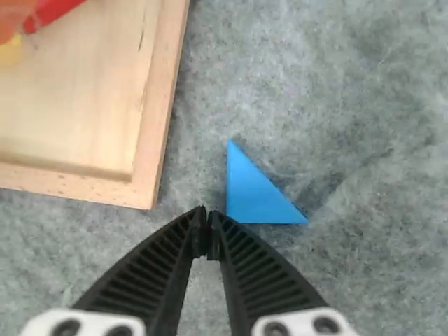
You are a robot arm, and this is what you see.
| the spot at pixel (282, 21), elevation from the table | 0 in |
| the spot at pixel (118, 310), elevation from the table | 2 in |
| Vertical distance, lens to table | 5 in |
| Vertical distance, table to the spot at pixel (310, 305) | 2 in |
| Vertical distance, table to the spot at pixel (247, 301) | 2 in |
